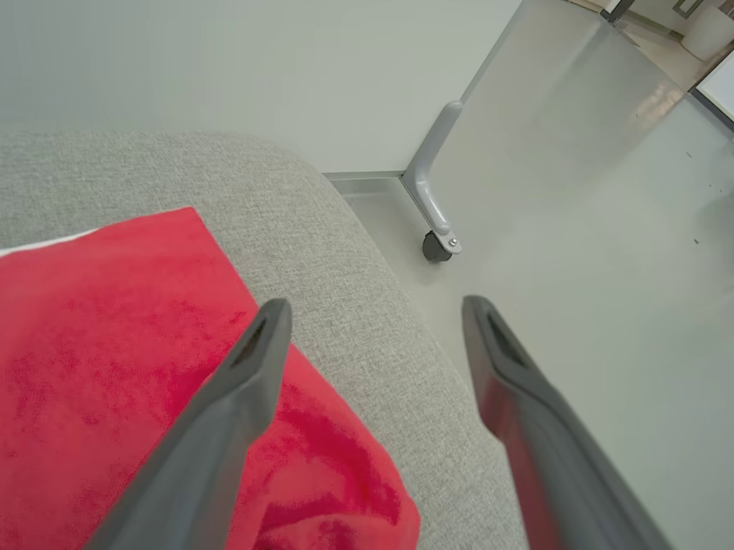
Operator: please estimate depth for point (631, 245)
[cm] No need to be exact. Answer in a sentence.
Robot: Point (631, 245) has a depth from the camera of 130 cm.
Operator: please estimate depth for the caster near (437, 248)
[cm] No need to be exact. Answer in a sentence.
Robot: The caster near (437, 248) has a depth from the camera of 88 cm.
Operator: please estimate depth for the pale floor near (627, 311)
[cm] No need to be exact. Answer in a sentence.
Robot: The pale floor near (627, 311) has a depth from the camera of 110 cm.
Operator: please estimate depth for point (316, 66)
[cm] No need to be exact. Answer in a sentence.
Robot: Point (316, 66) has a depth from the camera of 58 cm.
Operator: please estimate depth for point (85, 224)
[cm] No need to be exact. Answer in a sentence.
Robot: Point (85, 224) has a depth from the camera of 20 cm.
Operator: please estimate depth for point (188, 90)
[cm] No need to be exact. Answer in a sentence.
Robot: Point (188, 90) has a depth from the camera of 52 cm.
